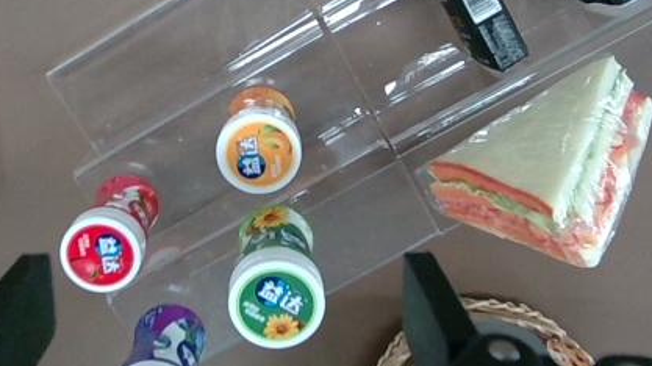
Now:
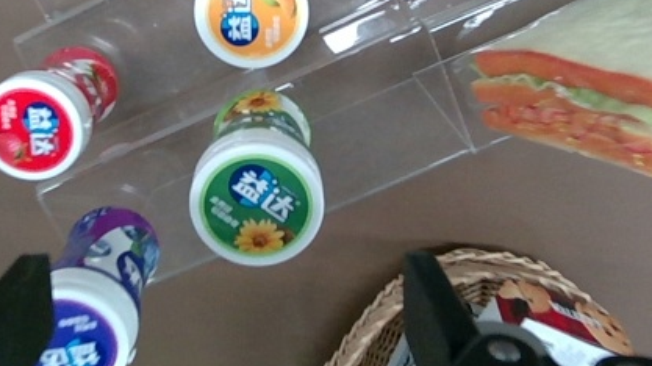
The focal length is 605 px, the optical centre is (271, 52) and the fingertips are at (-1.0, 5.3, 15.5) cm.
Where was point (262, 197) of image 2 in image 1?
[280, 298]
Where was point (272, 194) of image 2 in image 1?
[287, 296]
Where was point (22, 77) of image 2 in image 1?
[91, 215]
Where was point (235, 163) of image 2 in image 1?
[258, 276]
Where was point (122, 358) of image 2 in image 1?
out of view
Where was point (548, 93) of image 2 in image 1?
[480, 197]
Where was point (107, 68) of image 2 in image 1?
[149, 189]
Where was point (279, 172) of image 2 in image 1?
[290, 280]
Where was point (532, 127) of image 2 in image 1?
[476, 218]
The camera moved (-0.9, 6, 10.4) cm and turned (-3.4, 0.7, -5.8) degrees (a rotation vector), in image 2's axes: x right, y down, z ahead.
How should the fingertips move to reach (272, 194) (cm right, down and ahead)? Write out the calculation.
Match in image 1: (287, 296)
Lens distortion: small
Corrected for the turn = (287, 296) rotated by (3.4, -0.7, 5.8) degrees = (257, 255)
Parallax in y = 255 - 194 = 61 px
Pixels from centre = 255 - 52 = 203 px
Depth = (focal length × move down - pixels from centre × move ahead) / parallax = (605 × 6 - 203 × 10.4) / 61 = (3630 - 2111.2) / 61 = 1518.8 / 61 = 24.9 cm
Right of the camera = (x - centre x) × depth / focal length = (272 - 271) × 24.9 / 605 = 0.0 cm
Down from the camera = (y - centre y) × depth / focal length = (194 - 52) × 24.9 / 605 = 5.8 cm
From the fingertips = (right, down, depth) - fingertips = (0.0, 5.8, 24.9) - (-1.0, 5.3, 15.5) = (1.0, 0.5, 9.4) cm
Between the fingers? no
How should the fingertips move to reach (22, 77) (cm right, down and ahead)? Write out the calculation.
Match in image 1: (91, 215)
Lens distortion: small
Corrected for the turn = (91, 215) rotated by (3.4, -0.7, 5.8) degrees = (72, 159)
Parallax in y = 159 - 77 = 82 px
Pixels from centre = 159 - 52 = 107 px
Depth = (focal length × move down - pixels from centre × move ahead) / parallax = (605 × 6 - 107 × 10.4) / 82 = (3630 - 1112.8) / 82 = 2517.2 / 82 = 30.7 cm
Right of the camera = (x - centre x) × depth / focal length = (22 - 271) × 30.7 / 605 = -12.6 cm
Down from the camera = (y - centre y) × depth / focal length = (77 - 52) × 30.7 / 605 = 1.3 cm
From the fingertips = (right, down, depth) - fingertips = (-12.6, 1.3, 30.7) - (-1.0, 5.3, 15.5) = (-11.6, -4.0, 15.2) cm
Between the fingers? no
